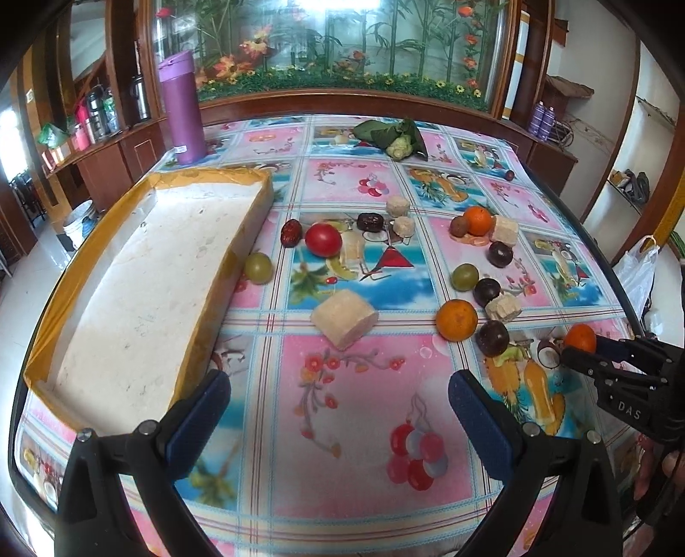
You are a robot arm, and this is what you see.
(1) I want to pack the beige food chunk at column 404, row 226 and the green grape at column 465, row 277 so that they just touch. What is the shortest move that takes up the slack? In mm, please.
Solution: 62
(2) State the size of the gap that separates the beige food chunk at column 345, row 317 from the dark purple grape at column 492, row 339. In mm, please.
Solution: 81
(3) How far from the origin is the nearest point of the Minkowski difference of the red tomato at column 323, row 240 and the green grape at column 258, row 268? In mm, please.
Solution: 35
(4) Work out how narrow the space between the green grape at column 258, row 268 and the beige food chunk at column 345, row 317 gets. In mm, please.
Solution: 60
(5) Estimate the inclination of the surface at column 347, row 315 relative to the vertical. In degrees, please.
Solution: 78
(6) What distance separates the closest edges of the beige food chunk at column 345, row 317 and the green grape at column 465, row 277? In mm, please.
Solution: 87
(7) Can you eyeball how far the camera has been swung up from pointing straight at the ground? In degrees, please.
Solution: 41
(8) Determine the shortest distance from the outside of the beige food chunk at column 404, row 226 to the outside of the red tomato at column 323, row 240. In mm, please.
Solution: 60
